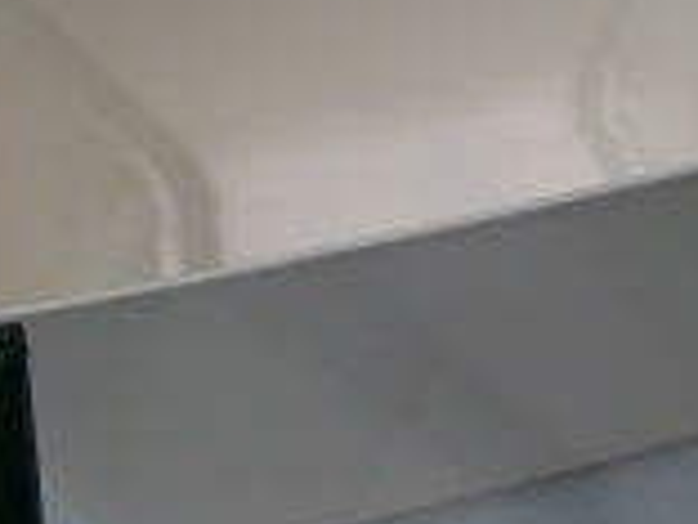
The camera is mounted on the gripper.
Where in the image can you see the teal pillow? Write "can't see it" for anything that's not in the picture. can't see it
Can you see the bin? Yes.
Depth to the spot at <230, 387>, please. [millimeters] 215
